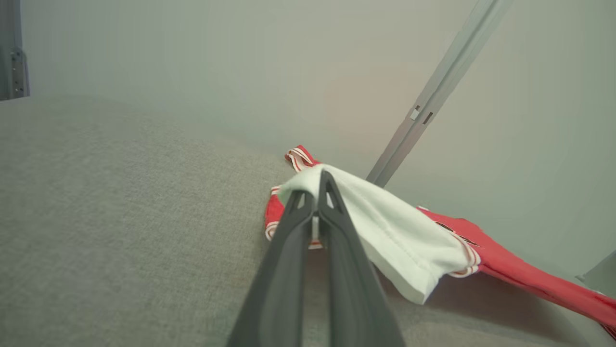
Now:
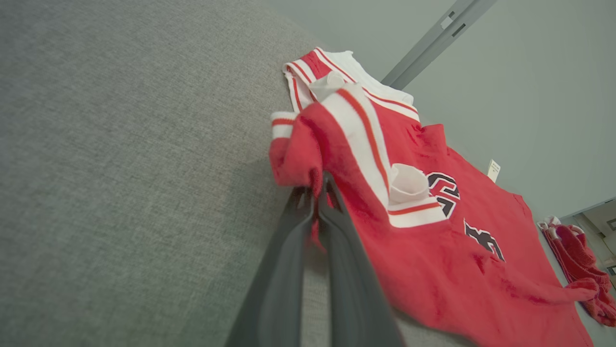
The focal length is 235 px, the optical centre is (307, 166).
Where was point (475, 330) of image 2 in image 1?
out of view
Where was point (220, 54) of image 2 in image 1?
[198, 254]
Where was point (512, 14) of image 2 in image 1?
[470, 96]
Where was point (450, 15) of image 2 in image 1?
[417, 108]
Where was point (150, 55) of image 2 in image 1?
[119, 297]
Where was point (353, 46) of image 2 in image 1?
[334, 148]
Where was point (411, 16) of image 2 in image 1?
[380, 115]
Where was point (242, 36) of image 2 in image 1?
[222, 215]
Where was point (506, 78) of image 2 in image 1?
[485, 147]
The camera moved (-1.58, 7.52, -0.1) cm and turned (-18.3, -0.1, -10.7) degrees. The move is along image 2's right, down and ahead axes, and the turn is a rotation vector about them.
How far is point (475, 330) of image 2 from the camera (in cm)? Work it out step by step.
In image 1: out of view, so can't triangulate
Estimated depth: about 14.3 cm
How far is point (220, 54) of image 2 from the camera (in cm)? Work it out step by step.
In image 1: (198, 254)
Lens distortion: small
With the camera's turn undone = (198, 254) rotated by (18.3, 0.1, 10.7) degrees = (197, 155)
Parallax in y = 155 - 54 = 101 px
Pixels from centre = 155 - 166 = -11 px
Depth = (focal length * move down - pixels from centre * move ahead) / parallax = (235 * 7.52 - (-11) * (-0.1)) / 101 = (1767.2 - 1.1) / 101 = 1766.1 / 101 = 17.5 cm
